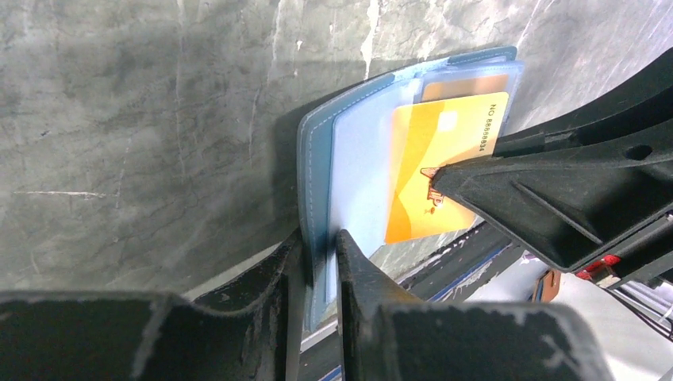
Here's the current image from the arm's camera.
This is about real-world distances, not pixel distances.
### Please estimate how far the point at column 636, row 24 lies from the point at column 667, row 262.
27.9 centimeters

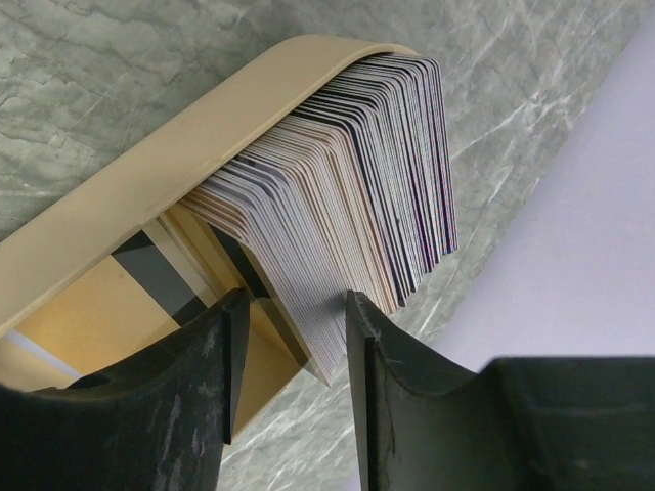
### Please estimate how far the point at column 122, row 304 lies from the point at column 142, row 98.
7.0 centimeters

